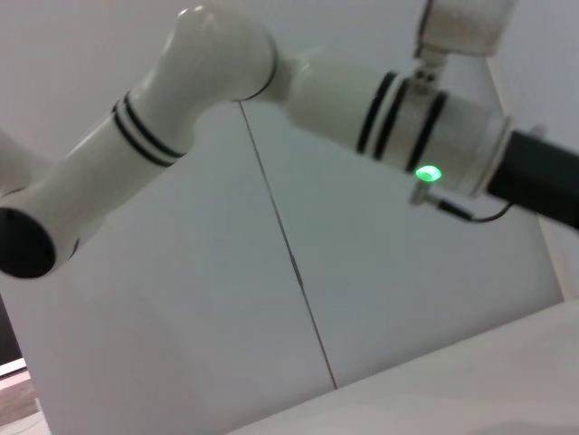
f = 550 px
is the spot at (248, 304) further away than 49 cm from cam
Yes or no? Answer: Yes.
is the spot at (374, 275) further away than 200 cm from cam
Yes or no? Answer: No.
is the spot at (323, 403) further away than 150 cm from cam
Yes or no? Answer: No.
is the spot at (247, 39) further away than 16 cm from cam
Yes or no? Answer: Yes.
is the spot at (46, 299) further away than 47 cm from cam
Yes or no? Answer: Yes.
is the spot at (465, 251) further away than 40 cm from cam
Yes or no? Answer: Yes.
